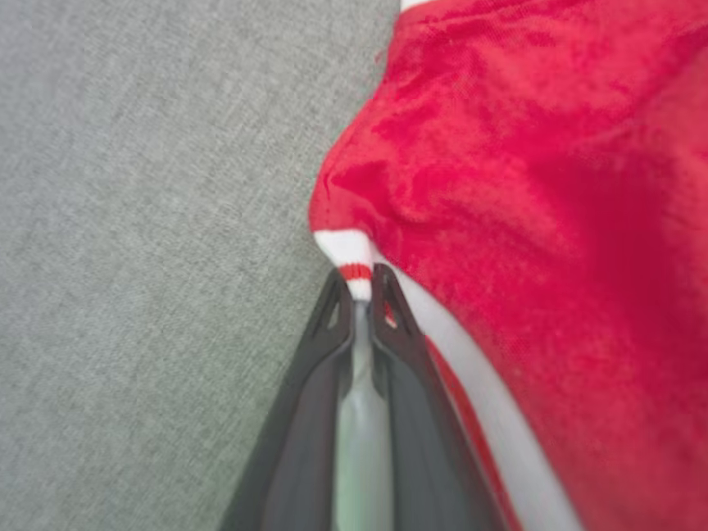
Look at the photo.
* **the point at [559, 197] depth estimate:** 9.5 cm
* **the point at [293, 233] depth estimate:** 11.2 cm
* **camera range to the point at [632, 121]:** 9.1 cm
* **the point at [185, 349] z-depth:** 11.5 cm
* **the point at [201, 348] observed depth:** 11.5 cm
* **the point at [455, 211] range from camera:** 9.7 cm
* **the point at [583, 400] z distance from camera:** 9.2 cm
